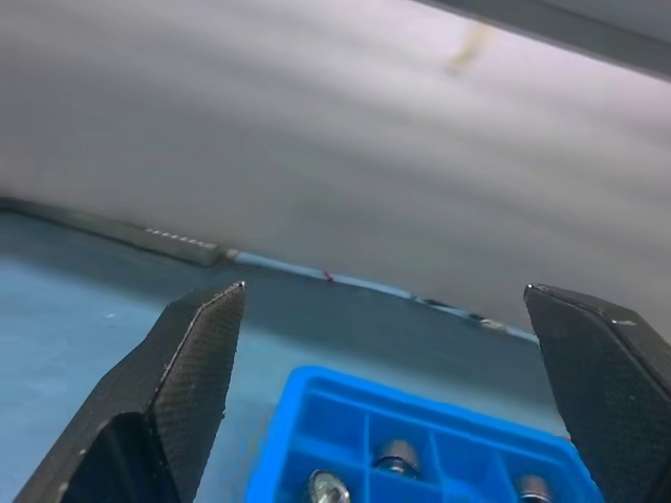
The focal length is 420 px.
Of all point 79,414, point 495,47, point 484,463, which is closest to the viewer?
point 79,414

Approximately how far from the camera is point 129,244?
1.988ft

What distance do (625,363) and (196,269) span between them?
57.6 cm

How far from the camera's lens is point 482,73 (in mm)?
565

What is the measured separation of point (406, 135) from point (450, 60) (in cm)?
11.5

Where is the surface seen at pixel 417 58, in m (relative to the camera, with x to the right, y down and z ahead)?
(0.112, -0.268, 0.562)

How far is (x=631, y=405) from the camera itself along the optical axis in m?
0.067

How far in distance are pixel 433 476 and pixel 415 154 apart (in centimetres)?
44.9

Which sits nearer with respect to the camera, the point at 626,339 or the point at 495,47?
the point at 626,339

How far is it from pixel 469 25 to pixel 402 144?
6.91 inches

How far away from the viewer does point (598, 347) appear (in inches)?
2.96

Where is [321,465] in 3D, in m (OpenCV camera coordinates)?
(-0.009, 0.130, 0.253)

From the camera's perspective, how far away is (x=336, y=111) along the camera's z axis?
588 millimetres

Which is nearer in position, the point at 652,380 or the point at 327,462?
the point at 652,380

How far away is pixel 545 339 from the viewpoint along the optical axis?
0.094 meters

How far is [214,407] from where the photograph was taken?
82 mm

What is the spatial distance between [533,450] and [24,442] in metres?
0.348

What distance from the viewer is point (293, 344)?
459 mm

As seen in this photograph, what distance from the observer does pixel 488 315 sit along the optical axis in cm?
69.0

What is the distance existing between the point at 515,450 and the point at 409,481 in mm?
105

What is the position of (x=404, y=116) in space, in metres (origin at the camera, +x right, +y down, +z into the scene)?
(0.097, -0.196, 0.589)

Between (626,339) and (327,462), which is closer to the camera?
(626,339)

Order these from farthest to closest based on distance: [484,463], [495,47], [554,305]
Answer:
[495,47]
[484,463]
[554,305]
